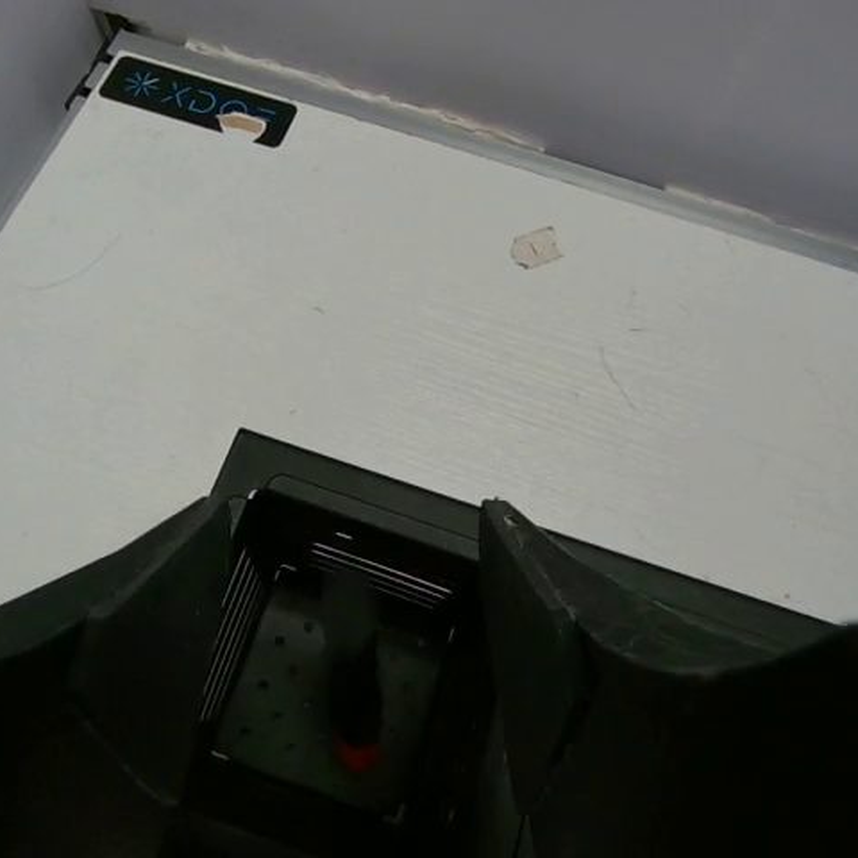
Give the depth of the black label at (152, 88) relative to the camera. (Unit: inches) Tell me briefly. 16.0 in.
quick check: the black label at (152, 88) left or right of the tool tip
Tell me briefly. That's left.
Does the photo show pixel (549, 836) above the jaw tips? No.
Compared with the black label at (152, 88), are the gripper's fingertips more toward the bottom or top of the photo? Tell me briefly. The gripper's fingertips are nearer the bottom of the photo than the black label at (152, 88).
